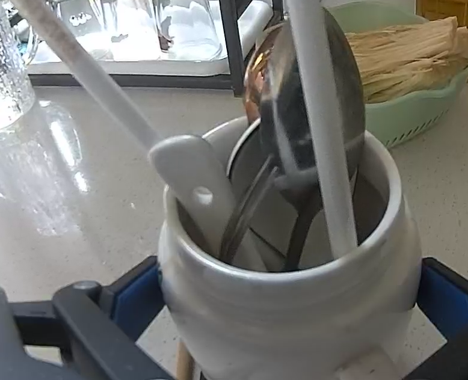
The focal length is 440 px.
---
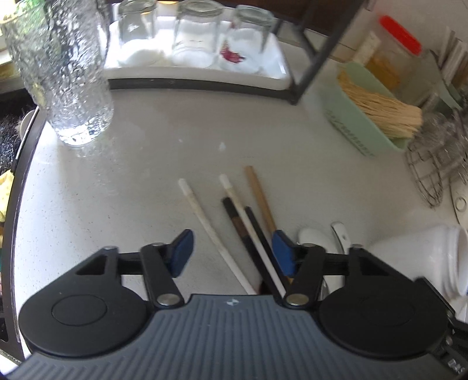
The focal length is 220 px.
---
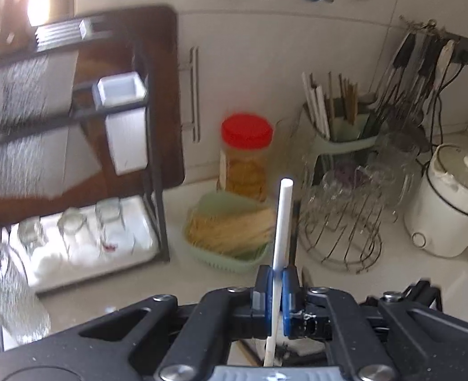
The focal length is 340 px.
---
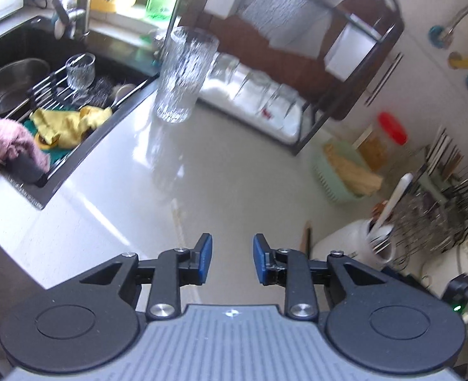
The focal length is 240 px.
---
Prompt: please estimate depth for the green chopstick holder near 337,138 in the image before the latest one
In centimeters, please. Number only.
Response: 65.2

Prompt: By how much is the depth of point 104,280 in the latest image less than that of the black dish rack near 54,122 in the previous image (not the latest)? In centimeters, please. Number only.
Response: 24.3

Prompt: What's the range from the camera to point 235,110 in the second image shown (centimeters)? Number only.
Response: 24.6

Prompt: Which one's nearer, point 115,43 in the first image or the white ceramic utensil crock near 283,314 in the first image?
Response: white ceramic utensil crock near 283,314 in the first image

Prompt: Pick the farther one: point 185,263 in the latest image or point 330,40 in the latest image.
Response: point 330,40 in the latest image

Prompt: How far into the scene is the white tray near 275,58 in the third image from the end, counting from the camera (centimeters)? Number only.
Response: 27.7

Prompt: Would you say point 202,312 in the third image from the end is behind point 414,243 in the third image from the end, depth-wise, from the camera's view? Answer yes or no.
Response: no

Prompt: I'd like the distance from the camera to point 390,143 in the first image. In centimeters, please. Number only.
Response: 28.3

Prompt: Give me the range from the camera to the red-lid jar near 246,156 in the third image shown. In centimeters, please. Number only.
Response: 58.4

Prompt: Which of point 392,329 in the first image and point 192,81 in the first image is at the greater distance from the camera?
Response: point 192,81 in the first image

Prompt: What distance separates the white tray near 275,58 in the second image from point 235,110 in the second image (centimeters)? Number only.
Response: 11.7

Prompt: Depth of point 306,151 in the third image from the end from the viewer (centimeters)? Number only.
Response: 24.9

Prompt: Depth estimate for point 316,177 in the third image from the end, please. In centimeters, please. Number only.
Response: 23.9

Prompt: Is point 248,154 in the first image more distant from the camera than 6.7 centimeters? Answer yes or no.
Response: yes

